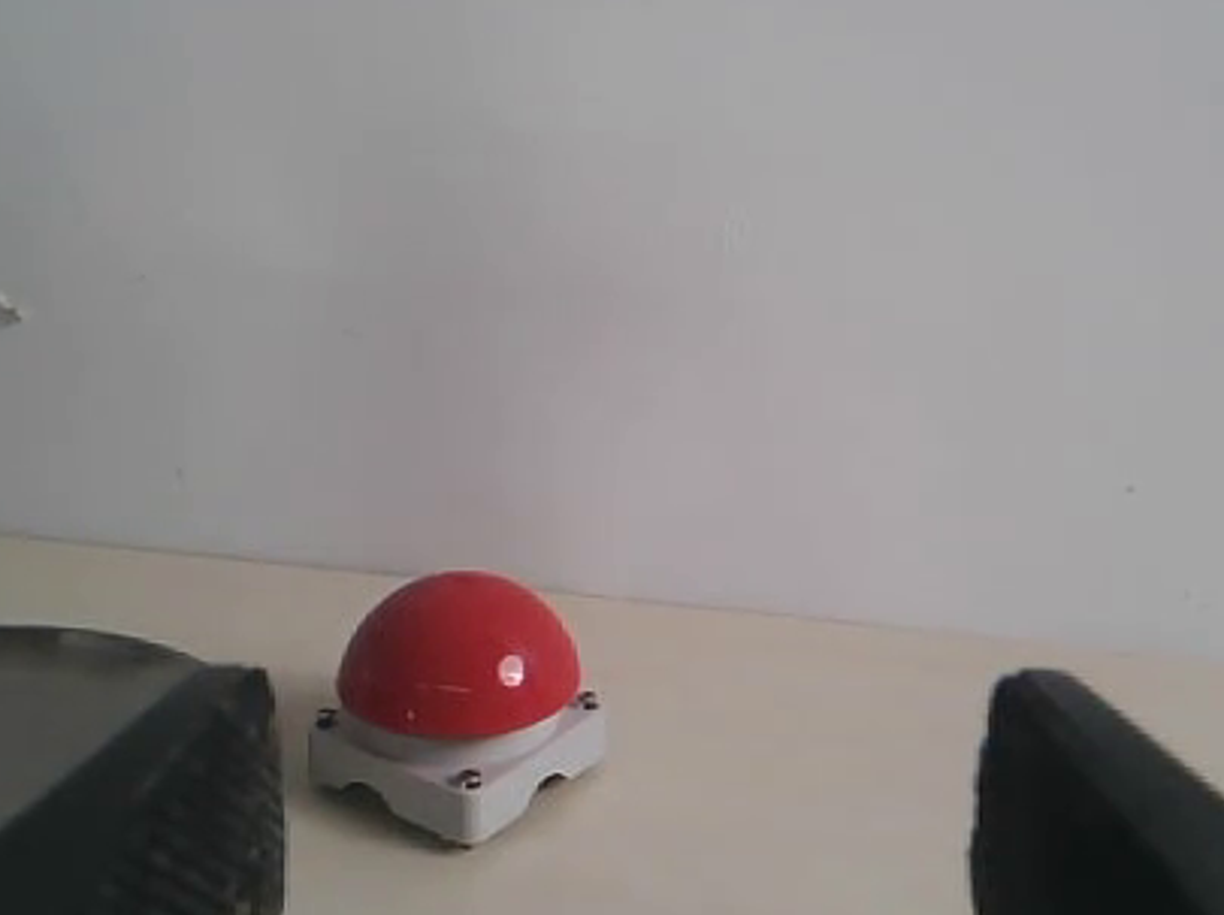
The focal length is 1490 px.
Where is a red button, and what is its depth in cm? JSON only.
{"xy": [463, 653], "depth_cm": 52.7}
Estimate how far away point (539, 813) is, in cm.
54.3
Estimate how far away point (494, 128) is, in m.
0.669
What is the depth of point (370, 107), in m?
0.678
